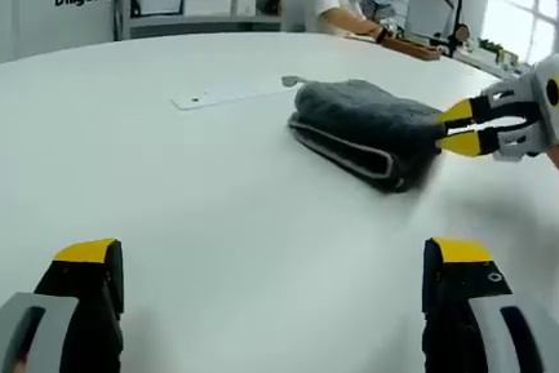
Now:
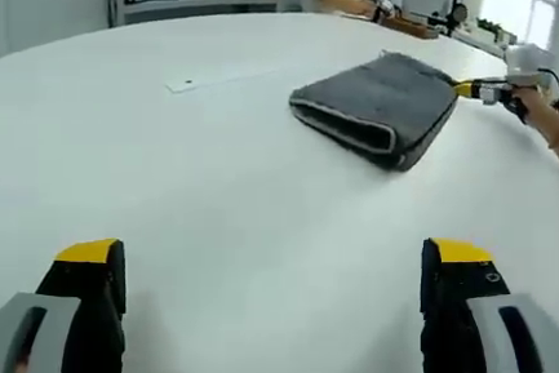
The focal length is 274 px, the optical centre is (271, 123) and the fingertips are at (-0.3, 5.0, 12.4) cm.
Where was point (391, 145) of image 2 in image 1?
[389, 170]
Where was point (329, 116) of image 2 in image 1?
[329, 140]
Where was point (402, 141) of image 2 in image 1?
[399, 166]
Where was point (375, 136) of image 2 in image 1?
[373, 161]
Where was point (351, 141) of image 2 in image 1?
[350, 165]
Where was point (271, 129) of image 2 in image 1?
[271, 149]
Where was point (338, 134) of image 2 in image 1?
[338, 158]
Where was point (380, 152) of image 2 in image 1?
[378, 177]
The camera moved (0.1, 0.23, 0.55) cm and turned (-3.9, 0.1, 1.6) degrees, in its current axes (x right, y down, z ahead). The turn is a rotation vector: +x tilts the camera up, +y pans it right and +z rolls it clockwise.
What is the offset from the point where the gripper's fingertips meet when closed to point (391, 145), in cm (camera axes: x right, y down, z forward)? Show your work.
Match in image 1: (389, 170)
Lens distortion: small
Corrected for the turn = (389, 170) rotated by (3.9, -0.1, -1.6) degrees = (388, 148)
Parallax in x = 388 − 391 = -3 px, too small to triangulate
Estimated depth ≈ 24.5 cm
Right of the camera ≈ 11.6 cm
Down from the camera ≈ 2.1 cm
Offset = (right, down, depth) − fingertips = (11.6, 2.1, 24.5) − (-0.3, 5.0, 12.4) = (11.9, -2.9, 12.1) cm
Would closing now pinch that exact spot? no
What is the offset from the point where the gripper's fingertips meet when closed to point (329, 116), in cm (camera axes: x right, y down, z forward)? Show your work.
Match in image 1: (329, 140)
Lens distortion: small
Corrected for the turn = (329, 140) rotated by (3.9, -0.1, -1.6) degrees = (329, 120)
Parallax in y = 120 − 116 = 4 px, too small to triangulate
Estimated depth ≈ 29.8 cm
Right of the camera = (x − centre x) × depth / focal length = (329 − 271) × 29.8 / 274 = 6.3 cm
Down from the camera = (y − centre y) × depth / focal length = (116 − 123) × 29.8 / 274 = -0.8 cm
Offset = (right, down, depth) − fingertips = (6.3, -0.8, 29.8) − (-0.3, 5.0, 12.4) = (6.6, -5.8, 17.4) cm
Would closing now pinch that exact spot? no
